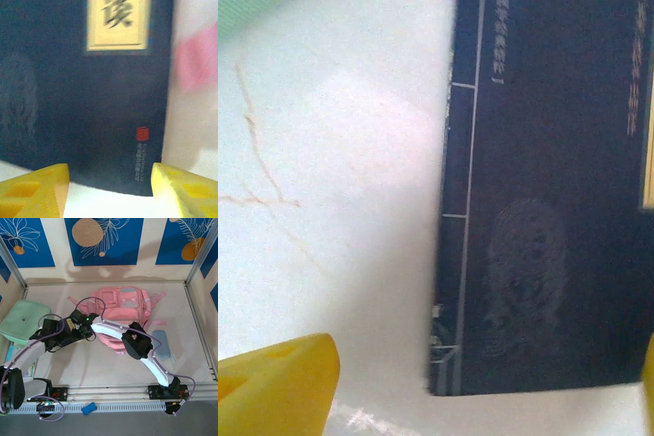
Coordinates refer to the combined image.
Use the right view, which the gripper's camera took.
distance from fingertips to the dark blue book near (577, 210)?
About 3.0 in.

